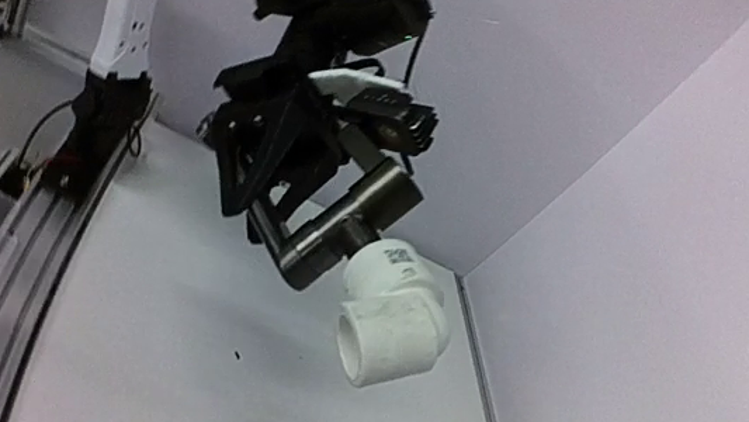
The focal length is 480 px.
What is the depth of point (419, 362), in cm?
18.8
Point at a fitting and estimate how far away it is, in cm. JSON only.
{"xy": [394, 320], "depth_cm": 18.7}
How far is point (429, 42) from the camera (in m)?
0.731
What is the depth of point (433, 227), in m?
0.999
